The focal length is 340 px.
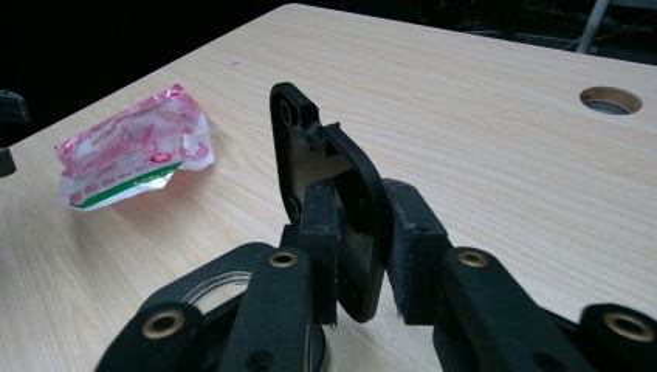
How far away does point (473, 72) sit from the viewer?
0.394 m

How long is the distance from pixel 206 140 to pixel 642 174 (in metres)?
0.377

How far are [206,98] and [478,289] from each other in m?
0.444

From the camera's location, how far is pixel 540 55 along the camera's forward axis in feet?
1.310

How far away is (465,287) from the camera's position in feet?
0.205

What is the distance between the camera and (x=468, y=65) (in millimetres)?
406

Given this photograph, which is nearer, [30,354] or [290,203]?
[290,203]

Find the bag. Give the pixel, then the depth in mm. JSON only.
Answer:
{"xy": [132, 148], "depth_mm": 340}

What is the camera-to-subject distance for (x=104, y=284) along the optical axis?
265 millimetres

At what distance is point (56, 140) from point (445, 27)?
69.69 inches

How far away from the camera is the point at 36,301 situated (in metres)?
0.263

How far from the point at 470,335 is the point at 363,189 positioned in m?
0.041

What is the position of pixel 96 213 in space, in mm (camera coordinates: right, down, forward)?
(-224, 27, 323)

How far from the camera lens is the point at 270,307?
0.058m

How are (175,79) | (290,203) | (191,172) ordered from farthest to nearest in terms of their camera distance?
(175,79) → (191,172) → (290,203)

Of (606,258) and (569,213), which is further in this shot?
(569,213)

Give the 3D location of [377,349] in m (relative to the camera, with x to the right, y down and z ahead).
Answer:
(0.030, 0.100, 0.204)

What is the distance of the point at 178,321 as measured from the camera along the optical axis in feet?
0.191

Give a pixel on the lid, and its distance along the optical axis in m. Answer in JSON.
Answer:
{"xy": [326, 172], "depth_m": 0.100}
